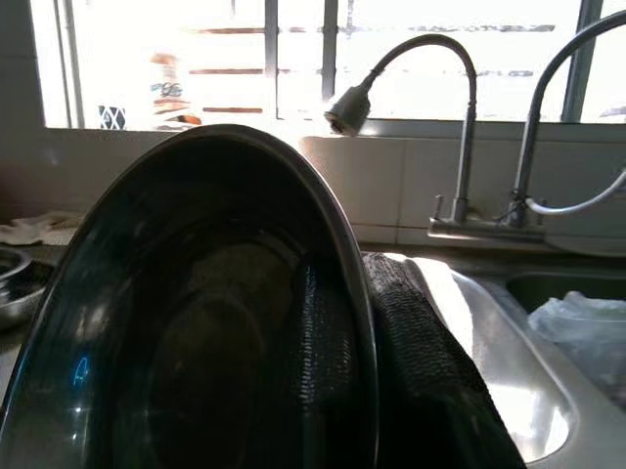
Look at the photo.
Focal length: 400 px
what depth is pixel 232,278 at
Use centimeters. 15.6 cm
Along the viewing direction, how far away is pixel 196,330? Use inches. 6.3 in
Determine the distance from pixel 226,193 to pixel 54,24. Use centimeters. 91.4 cm
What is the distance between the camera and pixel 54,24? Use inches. 31.8 in
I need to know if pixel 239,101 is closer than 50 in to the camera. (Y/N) Y
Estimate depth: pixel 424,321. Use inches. 2.6 in
